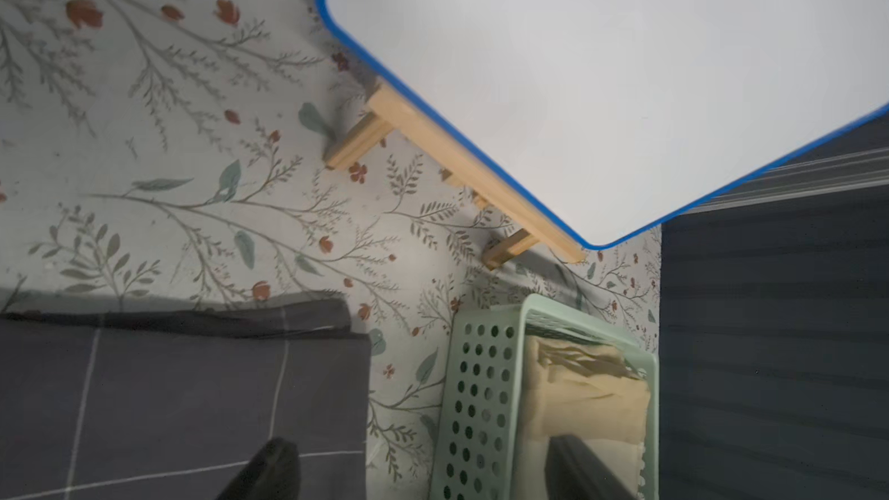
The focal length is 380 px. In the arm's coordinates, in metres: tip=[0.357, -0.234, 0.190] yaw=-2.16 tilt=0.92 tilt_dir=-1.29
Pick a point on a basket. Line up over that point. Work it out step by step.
Basket: pixel (481, 404)
Where the gripper would land: (239, 378)
Gap right in the image ≈ 0.166 m
Gap up in the image ≈ -0.031 m
Image right, in the arm's axes = (cos(yaw), sin(yaw)) = (cos(-2.16), sin(-2.16)) = (-0.556, -0.831)
Image up, in the arm's axes = (-sin(yaw), cos(yaw)) = (0.831, -0.556)
Move = gap right × image right + gap up × image up = 0.166 × (-0.556, -0.831) + (-0.031) × (0.831, -0.556) = (-0.118, -0.121) m
New position = tip + move = (0.357, -0.234) + (-0.118, -0.121) = (0.239, -0.355) m
Distance to move = √((-0.118)² + (-0.121)²) = 0.169 m
Already lined up (within 0.02 m)? 0.169 ≥ 0.02, so no
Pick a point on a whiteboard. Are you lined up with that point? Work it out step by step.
Whiteboard: pixel (638, 50)
Where the gripper would land: (239, 378)
Gap right in the image ≈ 0.147 m
Gap up in the image ≈ 0.165 m
Image right, in the arm's axes = (cos(yaw), sin(yaw)) = (cos(-2.16), sin(-2.16)) = (-0.556, -0.831)
Image up, in the arm's axes = (-sin(yaw), cos(yaw)) = (0.831, -0.556)
Move = gap right × image right + gap up × image up = 0.147 × (-0.556, -0.831) + 0.165 × (0.831, -0.556) = (0.055, -0.214) m
New position = tip + move = (0.357, -0.234) + (0.055, -0.214) = (0.412, -0.448) m
Distance to move = √(0.055² + (-0.214)²) = 0.221 m
Lined up (within 0.02 m)? 0.221 ≥ 0.02, so no
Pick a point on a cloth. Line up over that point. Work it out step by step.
Cloth: pixel (117, 416)
Where the gripper would land: (239, 378)
Gap right in the image ≈ -0.054 m
Gap up in the image ≈ -0.012 m
Image right, in the arm's axes = (cos(yaw), sin(yaw)) = (cos(-2.16), sin(-2.16)) = (-0.556, -0.831)
Image up, in the arm's axes = (-sin(yaw), cos(yaw)) = (0.831, -0.556)
Move = gap right × image right + gap up × image up = -0.054 × (-0.556, -0.831) + (-0.012) × (0.831, -0.556) = (0.020, 0.052) m
New position = tip + move = (0.357, -0.234) + (0.020, 0.052) = (0.377, -0.182) m
Distance to move = √(0.020² + 0.052²) = 0.056 m
Already lined up (within 0.02 m)? 0.056 ≥ 0.02, so no
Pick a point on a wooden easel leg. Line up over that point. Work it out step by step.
Wooden easel leg: pixel (514, 245)
Where the gripper would land: (239, 378)
Gap right in the image ≈ 0.221 m
Gap up in the image ≈ 0.091 m
Image right, in the arm's axes = (cos(yaw), sin(yaw)) = (cos(-2.16), sin(-2.16)) = (-0.556, -0.831)
Image up, in the arm's axes = (-sin(yaw), cos(yaw)) = (0.831, -0.556)
Move = gap right × image right + gap up × image up = 0.221 × (-0.556, -0.831) + 0.091 × (0.831, -0.556) = (-0.047, -0.234) m
New position = tip + move = (0.357, -0.234) + (-0.047, -0.234) = (0.310, -0.468) m
Distance to move = √((-0.047)² + (-0.234)²) = 0.239 m
Already lined up (within 0.02 m)? 0.239 ≥ 0.02, so no
